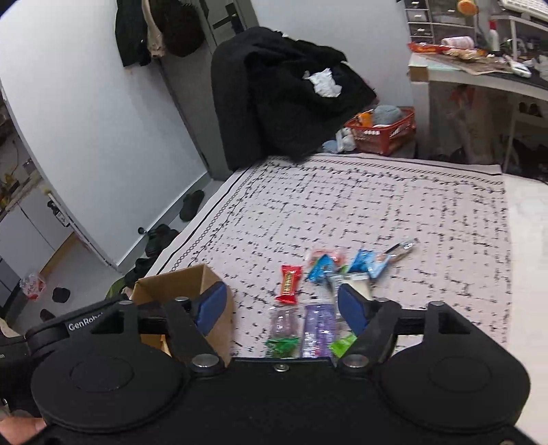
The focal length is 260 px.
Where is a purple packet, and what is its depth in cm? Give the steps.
Position in the image: (316, 328)
Opposite edges: (302, 329), (336, 332)
Size in pixels = √((336 - 302)² + (332 - 329)²) = 34 px
Real size ≈ 4.2 cm
Distance from the camera = focal length × real size / size in pixels = 260 × 4.2 / 34 = 32.1 cm
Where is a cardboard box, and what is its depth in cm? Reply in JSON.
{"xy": [164, 285], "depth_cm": 38.8}
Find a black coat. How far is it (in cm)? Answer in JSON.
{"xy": [284, 92], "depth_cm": 59.3}
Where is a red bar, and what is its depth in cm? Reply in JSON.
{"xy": [289, 284], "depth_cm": 38.6}
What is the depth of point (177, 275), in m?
0.372
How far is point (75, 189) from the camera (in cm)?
98.2
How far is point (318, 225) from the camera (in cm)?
46.8
